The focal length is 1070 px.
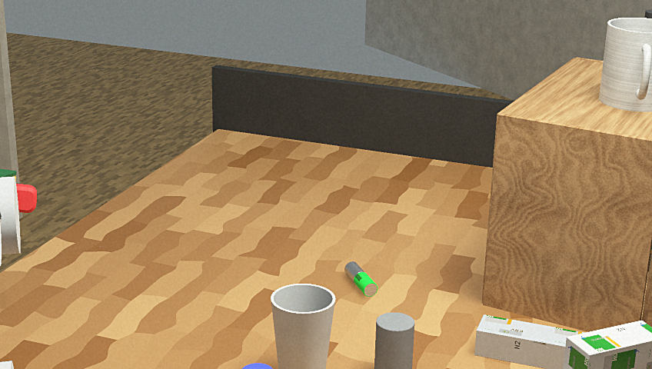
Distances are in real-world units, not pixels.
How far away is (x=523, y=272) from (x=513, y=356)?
13.7 cm

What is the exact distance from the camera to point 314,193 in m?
1.78

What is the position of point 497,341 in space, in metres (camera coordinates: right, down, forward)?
(0.204, 0.188, 1.282)

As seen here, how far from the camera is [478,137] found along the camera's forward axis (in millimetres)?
1905

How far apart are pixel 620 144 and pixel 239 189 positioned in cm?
72.3

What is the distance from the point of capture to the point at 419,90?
1930 millimetres

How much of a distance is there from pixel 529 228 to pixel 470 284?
160mm

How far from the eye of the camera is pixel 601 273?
1326mm

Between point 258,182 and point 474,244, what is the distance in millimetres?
412

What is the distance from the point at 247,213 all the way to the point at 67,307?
38.7 cm

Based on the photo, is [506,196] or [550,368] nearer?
[550,368]

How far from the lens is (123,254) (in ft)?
5.07

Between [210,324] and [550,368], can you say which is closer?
[550,368]

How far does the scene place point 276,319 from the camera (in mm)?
1185

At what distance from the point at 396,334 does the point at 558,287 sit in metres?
0.27

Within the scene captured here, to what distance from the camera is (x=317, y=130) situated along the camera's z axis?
2.01 m

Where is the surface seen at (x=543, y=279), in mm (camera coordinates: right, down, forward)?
(278, 121, 1367)

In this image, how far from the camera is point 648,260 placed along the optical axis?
129.1 centimetres

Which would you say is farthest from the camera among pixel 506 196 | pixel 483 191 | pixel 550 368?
pixel 483 191

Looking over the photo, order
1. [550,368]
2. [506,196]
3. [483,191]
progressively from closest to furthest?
[550,368] → [506,196] → [483,191]

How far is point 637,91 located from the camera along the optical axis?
134.1cm

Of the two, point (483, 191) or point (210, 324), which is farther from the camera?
point (483, 191)

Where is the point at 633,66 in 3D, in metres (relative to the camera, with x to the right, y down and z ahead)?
(0.383, -0.147, 1.335)
